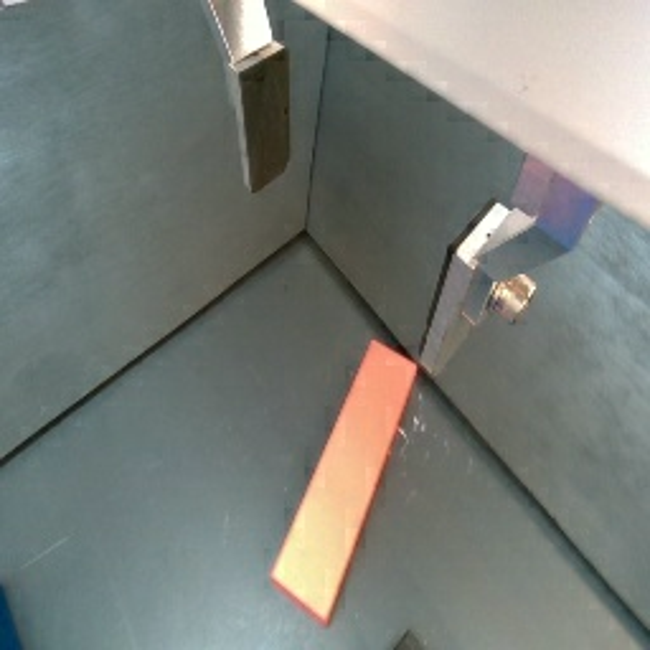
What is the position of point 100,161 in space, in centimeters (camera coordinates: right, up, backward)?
(-16.9, 9.7, -30.7)

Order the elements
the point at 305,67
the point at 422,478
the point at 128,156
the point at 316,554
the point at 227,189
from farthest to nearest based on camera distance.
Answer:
the point at 305,67 > the point at 227,189 > the point at 128,156 > the point at 422,478 > the point at 316,554

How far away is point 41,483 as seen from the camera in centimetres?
29.2

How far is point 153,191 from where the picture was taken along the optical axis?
1.074ft

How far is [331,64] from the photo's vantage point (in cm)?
38.4

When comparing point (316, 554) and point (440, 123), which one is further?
point (440, 123)

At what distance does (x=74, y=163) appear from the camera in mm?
300

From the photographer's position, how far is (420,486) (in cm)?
29.1

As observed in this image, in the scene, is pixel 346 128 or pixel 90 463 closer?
pixel 90 463

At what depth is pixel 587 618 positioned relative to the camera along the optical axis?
9.93 inches

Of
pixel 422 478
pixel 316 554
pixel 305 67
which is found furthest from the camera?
pixel 305 67

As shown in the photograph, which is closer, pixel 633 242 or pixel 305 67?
pixel 633 242

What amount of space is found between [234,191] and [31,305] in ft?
0.569

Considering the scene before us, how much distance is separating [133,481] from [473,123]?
1.083 feet

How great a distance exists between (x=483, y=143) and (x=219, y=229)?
0.739 ft

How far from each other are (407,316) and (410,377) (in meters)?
0.047

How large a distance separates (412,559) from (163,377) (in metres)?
0.222

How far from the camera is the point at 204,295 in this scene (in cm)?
35.5

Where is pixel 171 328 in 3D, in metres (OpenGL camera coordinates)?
(-0.126, -0.001, -0.344)

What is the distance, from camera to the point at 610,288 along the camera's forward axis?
0.257 m

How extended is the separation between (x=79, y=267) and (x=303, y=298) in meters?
0.183

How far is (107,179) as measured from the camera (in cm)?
31.1

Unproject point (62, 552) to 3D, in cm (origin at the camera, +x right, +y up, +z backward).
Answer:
(-17.6, -11.6, -27.1)
